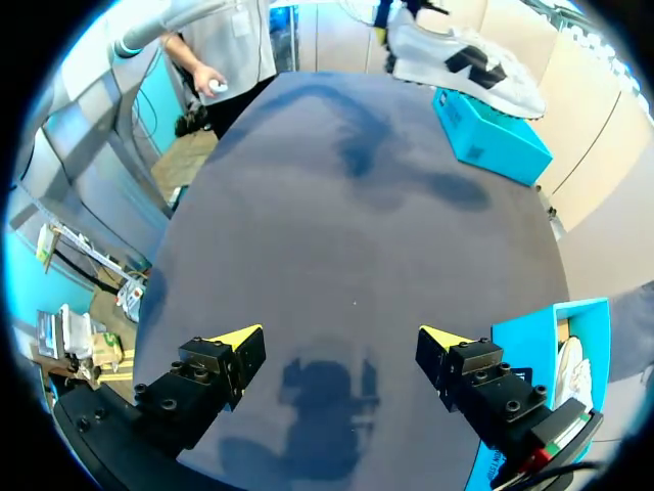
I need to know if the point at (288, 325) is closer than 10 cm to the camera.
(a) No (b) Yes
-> (a)
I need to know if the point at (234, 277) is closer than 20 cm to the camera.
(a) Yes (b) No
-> (b)
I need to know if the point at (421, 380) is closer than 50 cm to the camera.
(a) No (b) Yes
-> (b)
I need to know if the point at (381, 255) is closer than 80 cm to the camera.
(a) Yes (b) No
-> (a)
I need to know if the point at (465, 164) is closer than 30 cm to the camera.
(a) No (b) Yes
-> (a)
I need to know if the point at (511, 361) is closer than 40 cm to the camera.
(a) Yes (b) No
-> (a)
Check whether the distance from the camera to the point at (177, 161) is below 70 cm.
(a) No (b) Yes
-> (a)
